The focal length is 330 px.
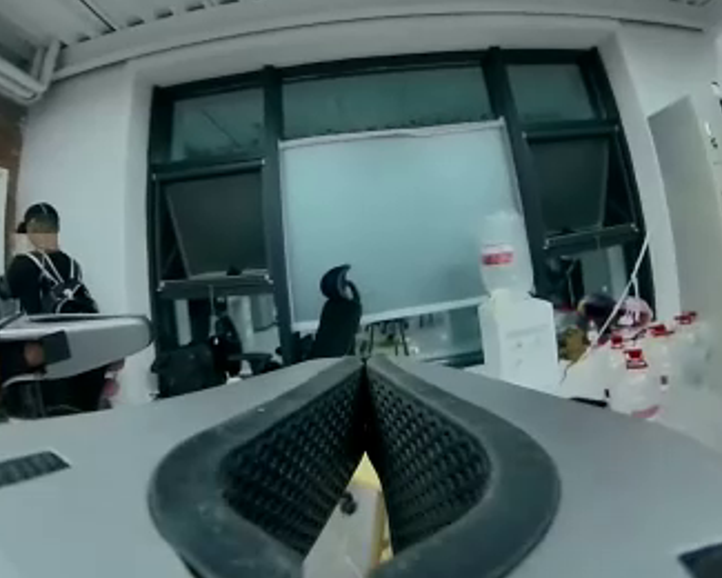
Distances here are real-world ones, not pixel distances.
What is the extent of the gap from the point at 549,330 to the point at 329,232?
4.551 feet

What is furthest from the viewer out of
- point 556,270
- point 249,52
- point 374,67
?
point 556,270

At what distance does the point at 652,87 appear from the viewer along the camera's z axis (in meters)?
1.630

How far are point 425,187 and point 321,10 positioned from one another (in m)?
1.343

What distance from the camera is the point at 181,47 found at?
1.685m

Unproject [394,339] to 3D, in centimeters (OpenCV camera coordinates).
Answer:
(22.3, 34.2, 234.7)

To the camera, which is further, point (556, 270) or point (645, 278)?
point (556, 270)

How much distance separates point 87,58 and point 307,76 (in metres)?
1.652

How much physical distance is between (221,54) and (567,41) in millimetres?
2551

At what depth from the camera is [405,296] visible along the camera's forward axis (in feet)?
7.176

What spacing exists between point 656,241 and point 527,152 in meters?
1.145

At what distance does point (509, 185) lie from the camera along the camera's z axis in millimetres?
2088

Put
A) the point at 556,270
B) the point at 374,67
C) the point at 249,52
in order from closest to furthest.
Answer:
the point at 249,52 < the point at 374,67 < the point at 556,270

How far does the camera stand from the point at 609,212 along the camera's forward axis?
2.220 m

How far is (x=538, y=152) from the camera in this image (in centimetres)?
205.2

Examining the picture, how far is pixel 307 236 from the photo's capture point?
2.143 m

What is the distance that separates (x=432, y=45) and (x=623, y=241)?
6.489 feet

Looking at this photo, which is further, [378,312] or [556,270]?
[556,270]

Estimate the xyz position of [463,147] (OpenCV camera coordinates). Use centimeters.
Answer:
(69.7, -92.6, 205.9)

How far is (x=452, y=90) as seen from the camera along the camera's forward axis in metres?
2.097

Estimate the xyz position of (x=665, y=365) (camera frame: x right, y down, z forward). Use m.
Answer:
(1.691, 0.552, 1.572)

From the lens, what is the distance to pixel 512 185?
6.839ft
